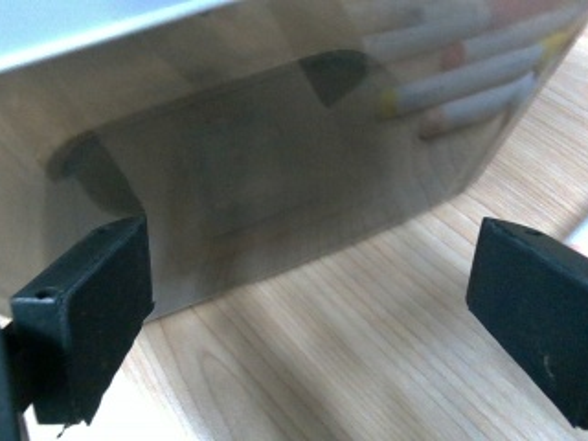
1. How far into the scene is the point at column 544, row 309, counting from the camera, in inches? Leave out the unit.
2.9
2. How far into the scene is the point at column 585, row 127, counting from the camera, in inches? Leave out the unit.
7.7
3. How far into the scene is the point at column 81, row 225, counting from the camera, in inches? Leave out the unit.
3.4
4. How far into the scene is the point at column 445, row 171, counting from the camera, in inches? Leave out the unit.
6.0
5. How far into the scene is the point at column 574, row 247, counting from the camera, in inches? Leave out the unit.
6.3
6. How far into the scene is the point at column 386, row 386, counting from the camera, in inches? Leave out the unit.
5.4
